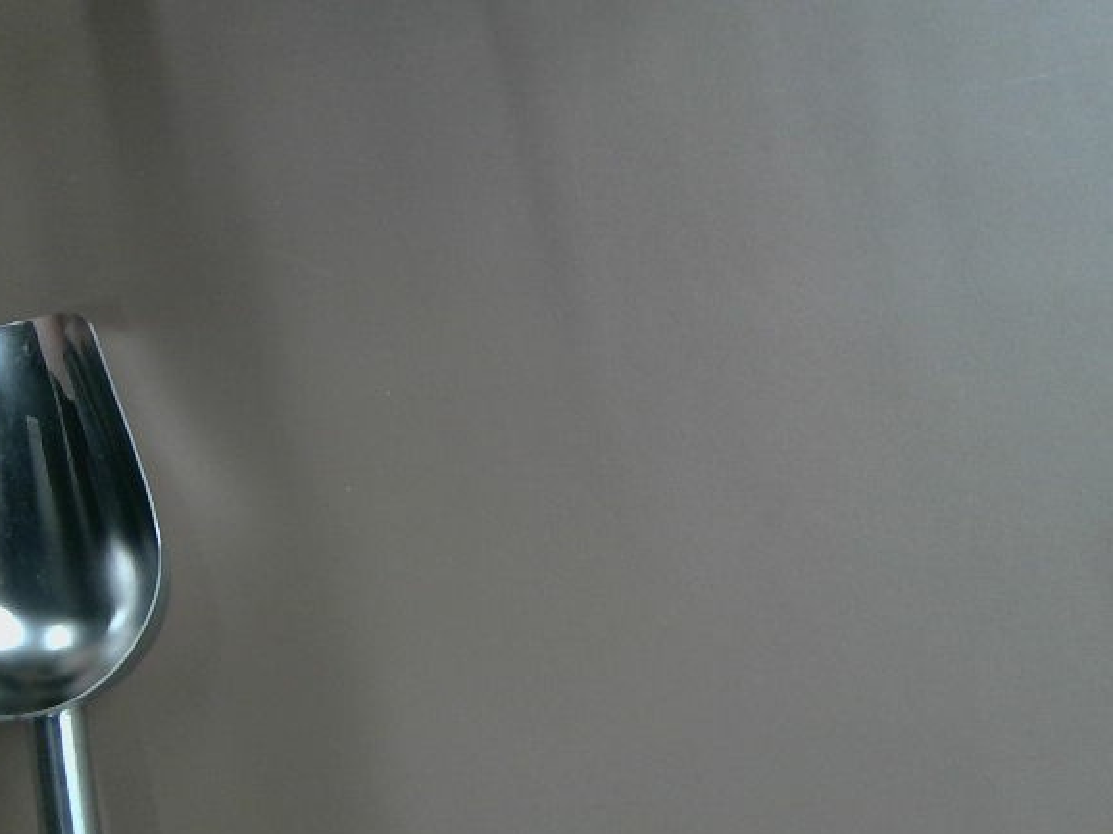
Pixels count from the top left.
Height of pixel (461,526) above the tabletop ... 0 cm
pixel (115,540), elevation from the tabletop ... 2 cm
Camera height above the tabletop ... 35 cm
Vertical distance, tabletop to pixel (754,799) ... 0 cm
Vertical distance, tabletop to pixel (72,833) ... 5 cm
